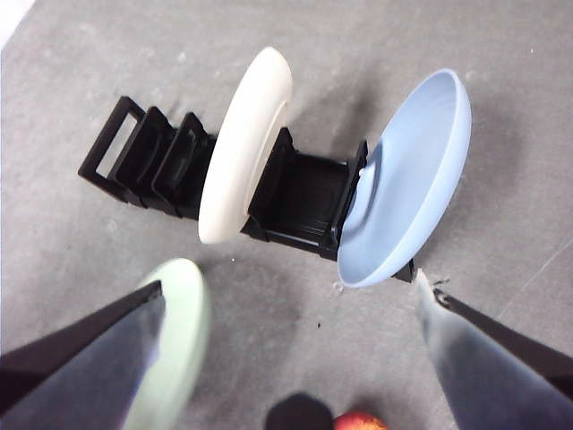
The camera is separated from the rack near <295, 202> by 47 cm.
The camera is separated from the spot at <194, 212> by 49 cm.
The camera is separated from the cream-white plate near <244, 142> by 31 cm.
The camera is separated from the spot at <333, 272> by 44 cm.
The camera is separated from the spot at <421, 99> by 38 cm.
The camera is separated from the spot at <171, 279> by 45 cm.
